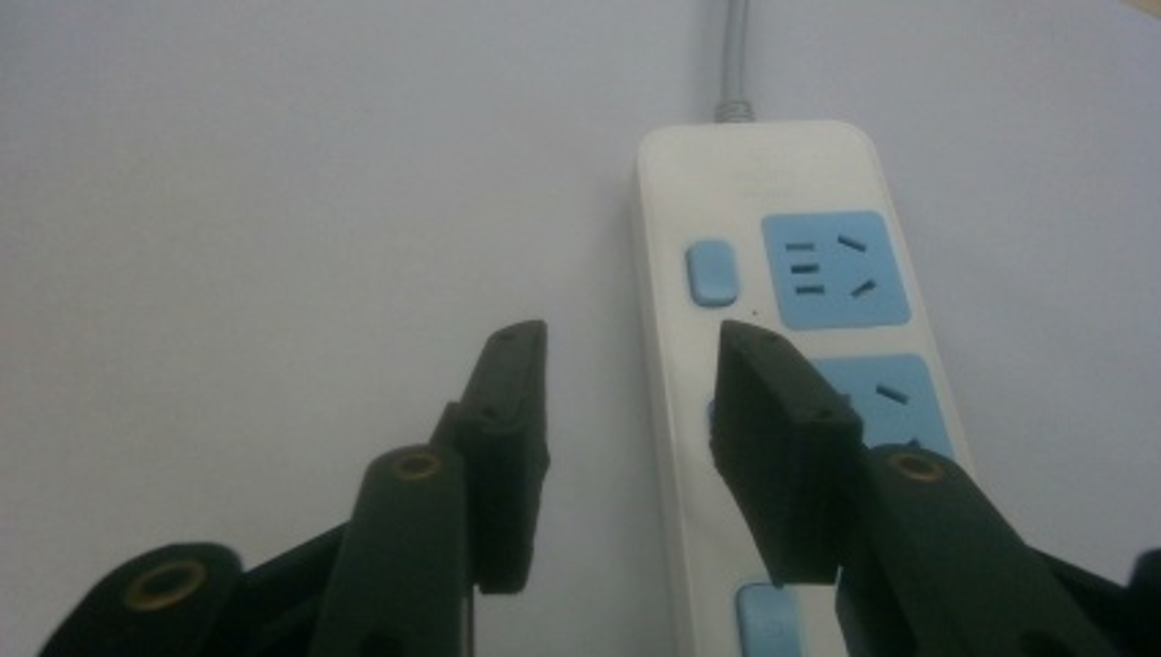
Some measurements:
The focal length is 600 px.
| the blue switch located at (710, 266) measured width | 12 mm |
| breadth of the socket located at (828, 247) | 34 mm |
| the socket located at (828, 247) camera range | 161 mm |
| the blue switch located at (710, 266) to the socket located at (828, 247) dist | 34 mm |
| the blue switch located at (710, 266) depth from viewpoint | 157 mm |
